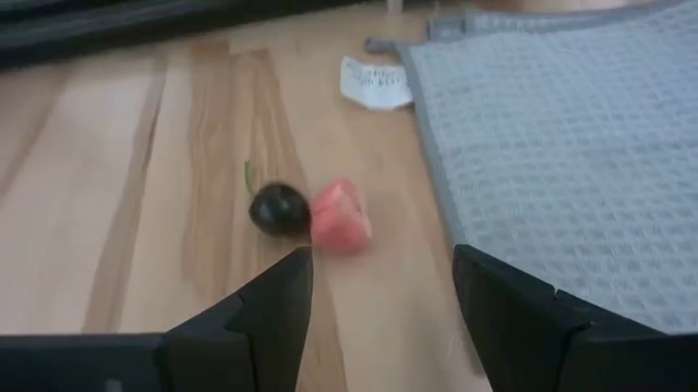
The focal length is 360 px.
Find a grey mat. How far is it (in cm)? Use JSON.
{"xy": [567, 154], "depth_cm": 16.1}
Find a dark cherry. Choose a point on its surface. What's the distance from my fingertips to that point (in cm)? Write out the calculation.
Where the fingertips would meet: pixel (384, 257), depth ≈ 10.9 cm
Dark cherry: pixel (280, 207), depth ≈ 14.8 cm
Ahead = object depth - fingertip depth = 14.8 - 10.9 = 3.9 cm
Right of the fingertips ≈ -3.9 cm
Down from the fingertips ≈ -1.4 cm
Distance = sqrt(ahead^2 + right^2 + down^2) = sqrt(3.9^2 + (-3.9)^2 + (-1.4)^2) = 5.7 cm
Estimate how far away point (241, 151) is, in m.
0.192
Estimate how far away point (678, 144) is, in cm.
15.8
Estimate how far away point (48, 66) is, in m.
0.256
